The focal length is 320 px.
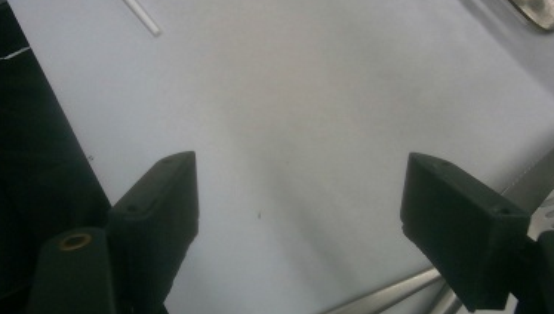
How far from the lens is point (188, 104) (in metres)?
0.183

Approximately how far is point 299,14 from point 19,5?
17.7cm

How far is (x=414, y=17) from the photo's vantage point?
7.86 inches

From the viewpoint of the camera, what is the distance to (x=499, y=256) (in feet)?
0.222

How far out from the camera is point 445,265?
0.269ft

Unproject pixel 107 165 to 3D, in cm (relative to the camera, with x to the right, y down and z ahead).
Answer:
(-9.3, 0.4, 17.4)

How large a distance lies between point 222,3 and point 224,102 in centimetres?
6.7

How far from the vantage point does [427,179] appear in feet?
0.285

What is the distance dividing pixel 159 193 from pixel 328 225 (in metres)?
0.112

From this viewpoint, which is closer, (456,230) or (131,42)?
(456,230)

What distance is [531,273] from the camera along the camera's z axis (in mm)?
65

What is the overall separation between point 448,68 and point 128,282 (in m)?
0.199

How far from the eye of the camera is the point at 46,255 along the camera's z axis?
0.199ft

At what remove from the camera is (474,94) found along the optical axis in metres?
0.188

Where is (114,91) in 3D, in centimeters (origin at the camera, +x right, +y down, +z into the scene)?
(-9.4, -3.8, 18.4)

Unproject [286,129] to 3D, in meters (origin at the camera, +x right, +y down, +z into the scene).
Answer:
(0.005, -0.015, 0.181)

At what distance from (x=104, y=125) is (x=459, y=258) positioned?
0.586 ft

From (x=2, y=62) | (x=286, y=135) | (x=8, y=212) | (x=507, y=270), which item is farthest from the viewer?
(x=2, y=62)

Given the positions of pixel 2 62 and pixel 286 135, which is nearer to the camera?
pixel 286 135

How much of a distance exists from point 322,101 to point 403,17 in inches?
3.07

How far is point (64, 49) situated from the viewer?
0.622ft

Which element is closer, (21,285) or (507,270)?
(507,270)

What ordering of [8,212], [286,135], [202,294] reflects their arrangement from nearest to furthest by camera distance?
[202,294] < [286,135] < [8,212]
